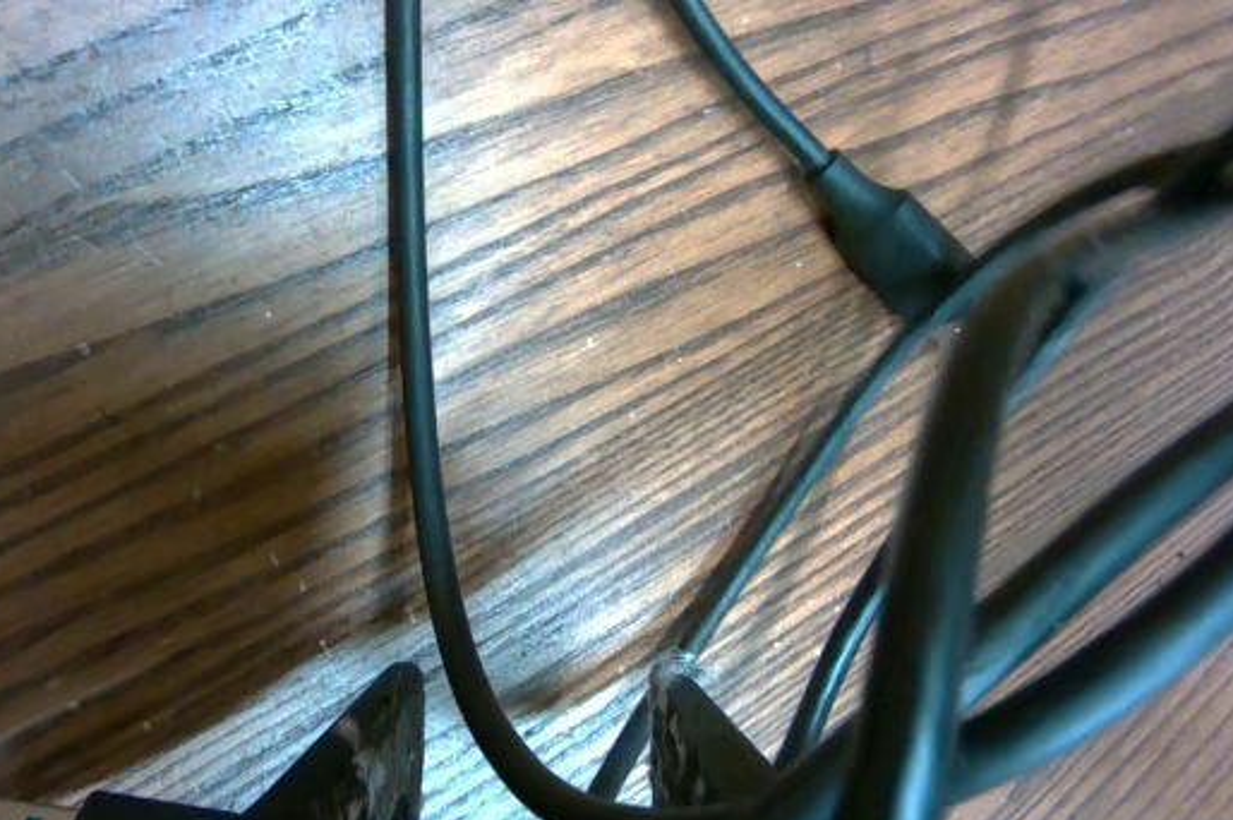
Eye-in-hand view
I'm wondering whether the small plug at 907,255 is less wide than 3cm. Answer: Yes.
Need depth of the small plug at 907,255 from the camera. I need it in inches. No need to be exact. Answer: 5in.
